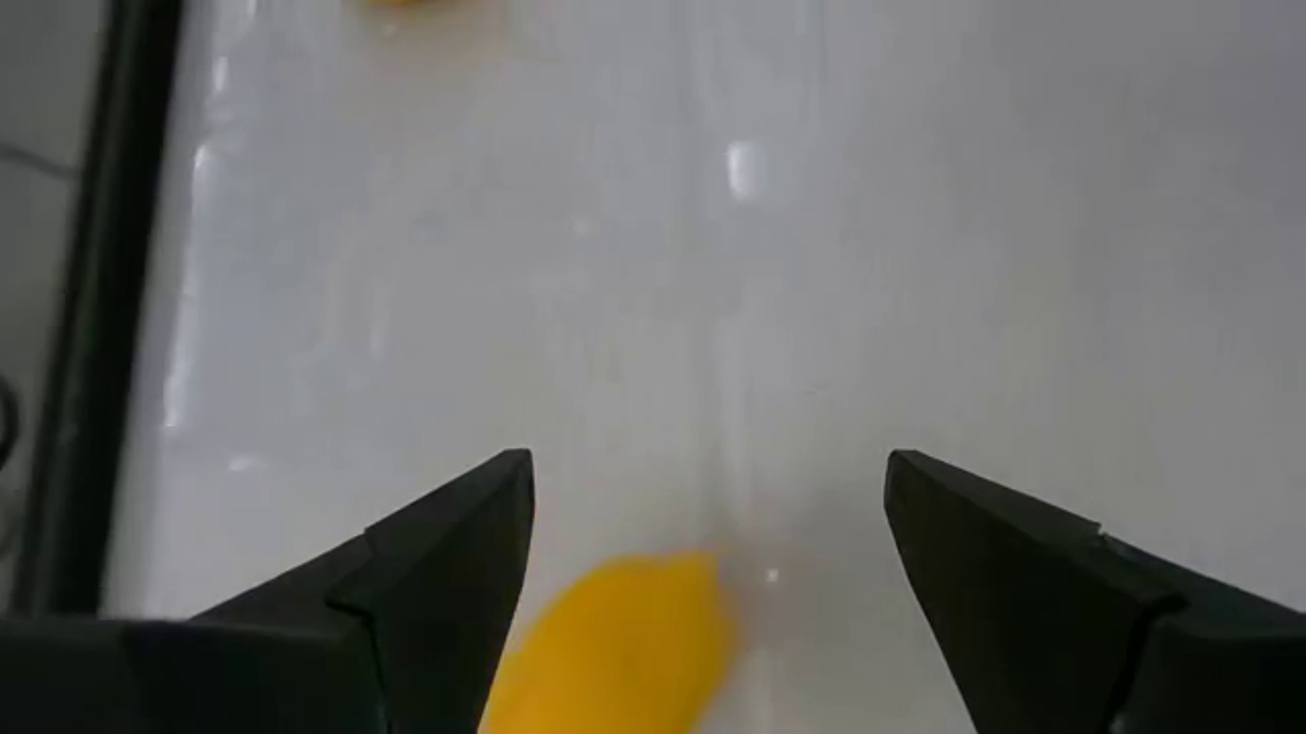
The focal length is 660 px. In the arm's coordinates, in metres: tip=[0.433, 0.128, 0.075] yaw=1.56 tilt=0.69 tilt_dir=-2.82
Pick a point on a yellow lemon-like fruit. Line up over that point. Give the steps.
Yellow lemon-like fruit: at (641, 610)
Going straight down, the gripper lands at: (768, 522)
Offset right in the image: about -0.034 m
Offset up in the image: about -0.021 m
Image right, in the arm's axes = (cos(yaw), sin(yaw)) = (cos(1.56), sin(1.56)) = (0.011, 1.000)
Image up, in the arm's axes = (-sin(yaw), cos(yaw)) = (-1.000, 0.011)
Move = offset right * image right + offset up * image up = -0.034 * (0.011, 1.000) + (-0.021) * (-1.000, 0.011) = (0.021, -0.034) m
New position = tip + move = (0.433, 0.128) + (0.021, -0.034) = (0.454, 0.094) m
Distance to move = sqrt(0.021^2 + (-0.034)^2) = 0.040 m
Already lined up (within 0.02 m)? 0.040 >= 0.02, so no
